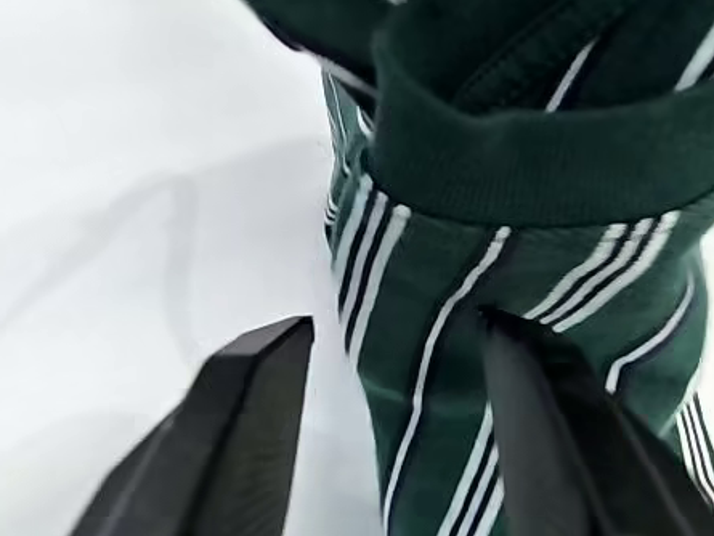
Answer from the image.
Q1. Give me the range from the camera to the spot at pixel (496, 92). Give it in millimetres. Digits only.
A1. 76

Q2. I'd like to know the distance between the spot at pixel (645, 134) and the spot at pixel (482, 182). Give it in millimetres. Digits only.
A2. 26

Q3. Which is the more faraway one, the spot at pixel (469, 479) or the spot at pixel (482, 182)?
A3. spot at pixel (469, 479)

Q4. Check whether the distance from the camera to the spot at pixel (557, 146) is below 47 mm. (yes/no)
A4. No.

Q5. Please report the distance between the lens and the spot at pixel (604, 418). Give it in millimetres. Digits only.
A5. 63

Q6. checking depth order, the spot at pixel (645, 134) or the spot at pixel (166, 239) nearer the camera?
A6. spot at pixel (645, 134)

